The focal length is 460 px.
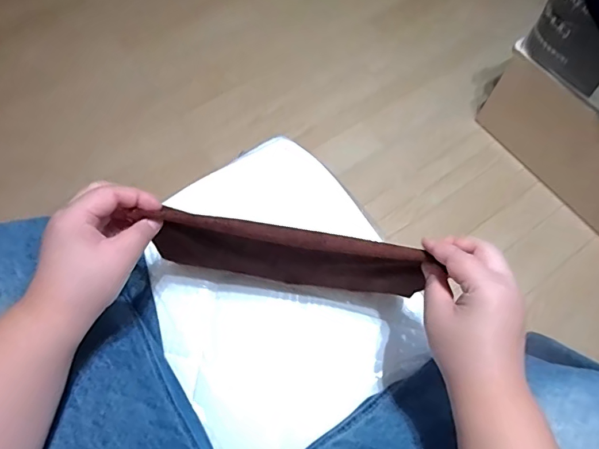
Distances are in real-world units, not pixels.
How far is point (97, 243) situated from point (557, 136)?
3.813 ft

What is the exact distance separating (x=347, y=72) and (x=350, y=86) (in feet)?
0.23

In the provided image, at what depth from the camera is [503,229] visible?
117.8 cm

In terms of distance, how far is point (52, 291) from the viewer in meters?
0.37

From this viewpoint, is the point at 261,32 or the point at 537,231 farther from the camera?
the point at 261,32

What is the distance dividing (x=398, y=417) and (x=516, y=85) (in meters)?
1.02

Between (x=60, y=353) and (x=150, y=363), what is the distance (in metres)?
0.12

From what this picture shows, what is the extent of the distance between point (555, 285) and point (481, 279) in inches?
34.92

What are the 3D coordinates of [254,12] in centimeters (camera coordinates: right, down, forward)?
(-14.8, -69.5, 150.4)

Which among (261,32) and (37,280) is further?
(261,32)

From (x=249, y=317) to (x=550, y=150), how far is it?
1.01 meters

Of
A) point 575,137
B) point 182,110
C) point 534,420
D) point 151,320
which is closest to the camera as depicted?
point 534,420

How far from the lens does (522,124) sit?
1.22 m

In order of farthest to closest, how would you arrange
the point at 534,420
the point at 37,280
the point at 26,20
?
the point at 26,20
the point at 37,280
the point at 534,420

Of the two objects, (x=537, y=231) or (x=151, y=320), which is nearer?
(x=151, y=320)

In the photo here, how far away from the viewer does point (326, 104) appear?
1.31 metres

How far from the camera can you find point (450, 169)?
1.25 m

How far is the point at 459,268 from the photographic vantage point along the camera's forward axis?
37.4cm

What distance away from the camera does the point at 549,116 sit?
3.832 feet

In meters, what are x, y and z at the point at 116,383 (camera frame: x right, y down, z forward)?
(-0.174, 0.151, 0.438)

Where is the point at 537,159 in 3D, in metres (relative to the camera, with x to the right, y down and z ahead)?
(0.633, -0.174, 1.224)

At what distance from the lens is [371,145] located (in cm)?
122.7

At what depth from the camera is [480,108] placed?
127.9 cm
